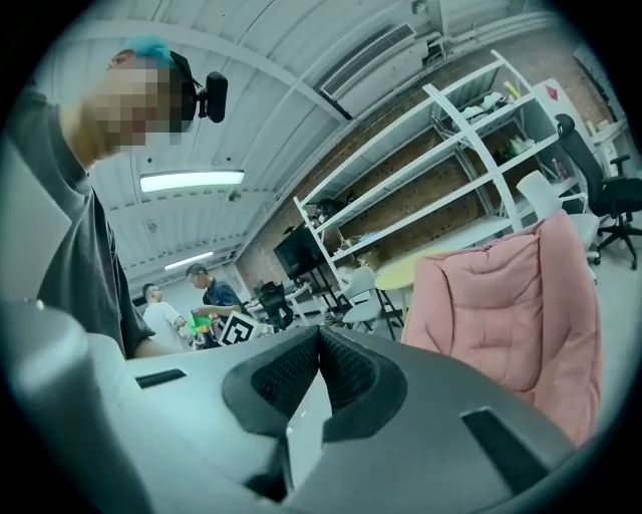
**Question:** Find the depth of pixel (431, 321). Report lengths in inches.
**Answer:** I'd say 18.6 in.

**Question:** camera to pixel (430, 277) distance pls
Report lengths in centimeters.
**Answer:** Estimated at 54.1 cm.

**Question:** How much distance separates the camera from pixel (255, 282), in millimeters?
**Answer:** Around 4777 mm.

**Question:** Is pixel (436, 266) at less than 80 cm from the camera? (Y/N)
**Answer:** Y

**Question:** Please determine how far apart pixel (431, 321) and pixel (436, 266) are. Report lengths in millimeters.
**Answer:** That's roughly 228 mm.

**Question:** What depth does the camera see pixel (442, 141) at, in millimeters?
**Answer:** 1238 mm.

